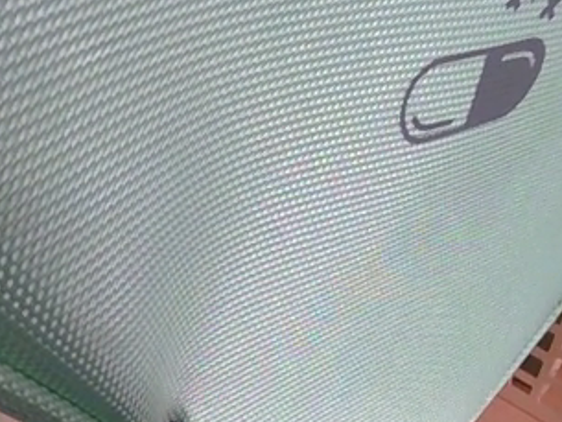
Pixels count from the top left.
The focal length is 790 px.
Question: Depth check: is the point at (x=448, y=417) in front of the point at (x=262, y=32) from the camera's point of view?
Answer: Nope.

Question: Estimate the real-world distance between the point at (x=433, y=120) and the point at (x=393, y=80). Give it in mm. Just the number.
Answer: 17

Question: Can you estimate how far the point at (x=273, y=70) is from the point at (x=448, y=417) in mm? Just the number.
Answer: 146

Question: If you stretched a string from the point at (x=467, y=8) straight to the point at (x=529, y=387), how long would it be in mm? Just the number.
Answer: 418

Question: Give me the depth of the point at (x=529, y=387). Give it in mm. Just the number.
Answer: 517

Question: Which has more distance from the camera: the point at (x=273, y=70) or the point at (x=467, y=8)?
Answer: point at (x=467, y=8)

